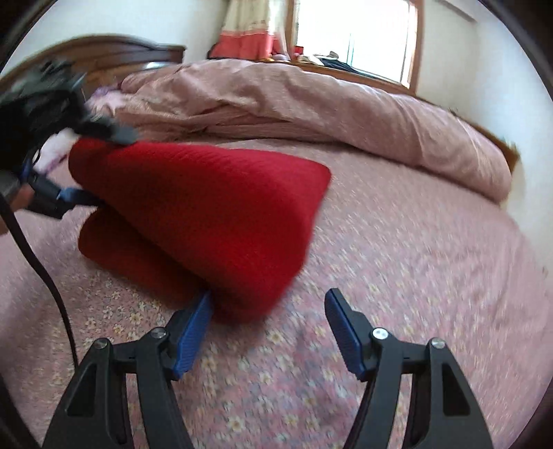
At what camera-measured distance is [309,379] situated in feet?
0.38

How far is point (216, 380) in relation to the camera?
0.11 m

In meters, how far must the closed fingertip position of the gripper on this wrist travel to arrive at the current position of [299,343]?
0.05

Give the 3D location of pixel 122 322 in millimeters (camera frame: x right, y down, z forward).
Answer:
(-121, 71, 134)

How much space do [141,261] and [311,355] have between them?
0.520 feet

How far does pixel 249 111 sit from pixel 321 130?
0.16 m

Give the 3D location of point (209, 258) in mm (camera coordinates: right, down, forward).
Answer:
(-33, 12, 116)

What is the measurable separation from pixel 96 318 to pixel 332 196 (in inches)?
12.50

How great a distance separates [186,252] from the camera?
0.12m

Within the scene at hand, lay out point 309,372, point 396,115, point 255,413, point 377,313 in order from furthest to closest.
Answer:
point 396,115 > point 377,313 > point 309,372 > point 255,413

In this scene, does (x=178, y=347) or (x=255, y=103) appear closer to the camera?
(x=178, y=347)

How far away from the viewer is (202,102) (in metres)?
0.37

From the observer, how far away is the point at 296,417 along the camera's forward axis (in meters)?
0.10

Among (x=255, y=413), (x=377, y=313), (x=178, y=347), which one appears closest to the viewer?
(x=178, y=347)

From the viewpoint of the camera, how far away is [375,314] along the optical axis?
0.16 m

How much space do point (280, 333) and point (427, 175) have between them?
520 millimetres

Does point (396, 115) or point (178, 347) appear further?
point (396, 115)

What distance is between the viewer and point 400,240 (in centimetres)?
23.0

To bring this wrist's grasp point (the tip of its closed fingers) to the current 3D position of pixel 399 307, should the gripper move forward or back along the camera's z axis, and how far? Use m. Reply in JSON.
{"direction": "forward", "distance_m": 0.032}

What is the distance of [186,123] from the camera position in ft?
1.34

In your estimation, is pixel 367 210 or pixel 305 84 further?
pixel 305 84

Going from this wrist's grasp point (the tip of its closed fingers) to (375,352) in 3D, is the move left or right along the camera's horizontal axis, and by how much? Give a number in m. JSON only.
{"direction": "right", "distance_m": 0.041}

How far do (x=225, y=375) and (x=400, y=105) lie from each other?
22.90 inches

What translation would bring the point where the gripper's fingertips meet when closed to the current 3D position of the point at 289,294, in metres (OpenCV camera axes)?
(0.016, 0.011, 0.039)

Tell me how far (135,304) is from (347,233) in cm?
22.8

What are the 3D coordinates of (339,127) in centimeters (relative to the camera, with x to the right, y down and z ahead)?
(15.0, -22.9, 38.5)

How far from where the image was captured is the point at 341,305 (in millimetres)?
98
